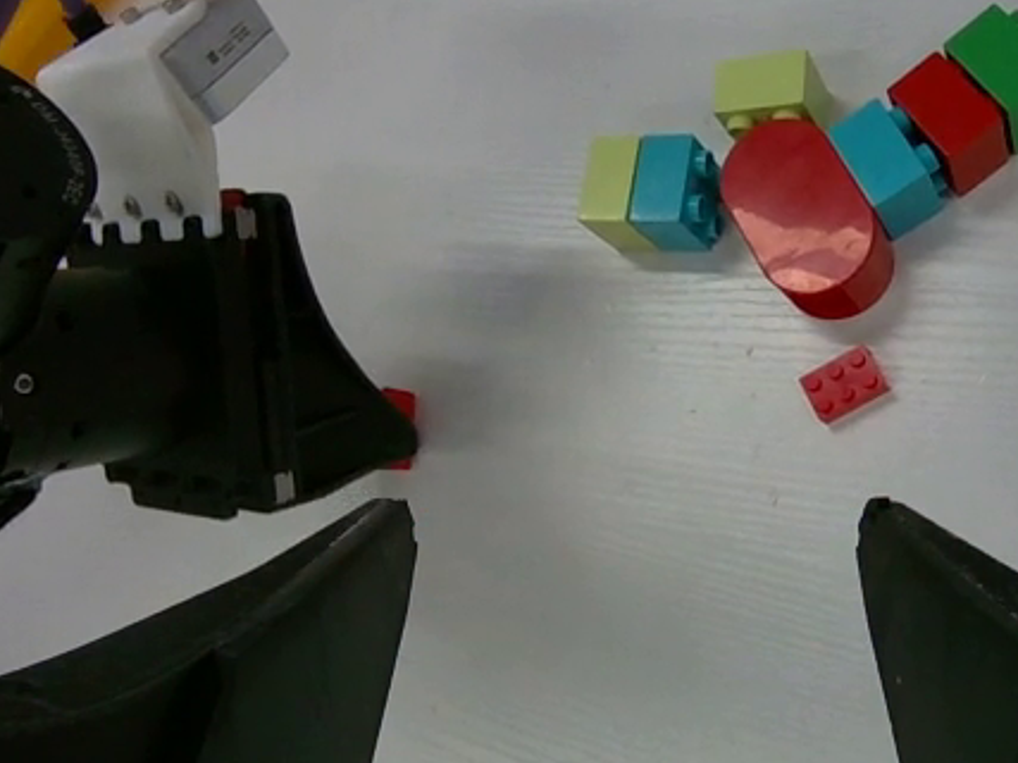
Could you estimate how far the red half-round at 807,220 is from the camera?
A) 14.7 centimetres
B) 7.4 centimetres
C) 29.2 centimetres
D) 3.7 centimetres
C)
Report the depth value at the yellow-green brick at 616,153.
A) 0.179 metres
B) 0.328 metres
B)
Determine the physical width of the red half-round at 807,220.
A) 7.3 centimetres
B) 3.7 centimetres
B)
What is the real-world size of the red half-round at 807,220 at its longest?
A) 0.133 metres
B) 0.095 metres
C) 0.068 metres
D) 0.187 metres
C)
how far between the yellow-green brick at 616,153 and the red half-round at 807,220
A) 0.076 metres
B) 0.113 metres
A)
